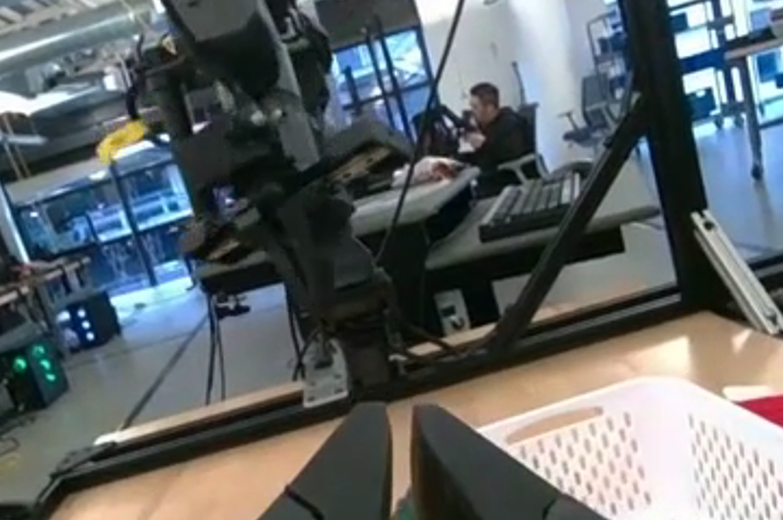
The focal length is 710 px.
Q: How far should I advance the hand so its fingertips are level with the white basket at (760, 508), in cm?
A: 20.1 cm ahead.
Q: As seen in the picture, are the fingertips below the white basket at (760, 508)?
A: No.
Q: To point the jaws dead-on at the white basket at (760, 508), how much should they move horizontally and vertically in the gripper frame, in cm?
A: Go 20.1 cm right and 15.4 cm down.
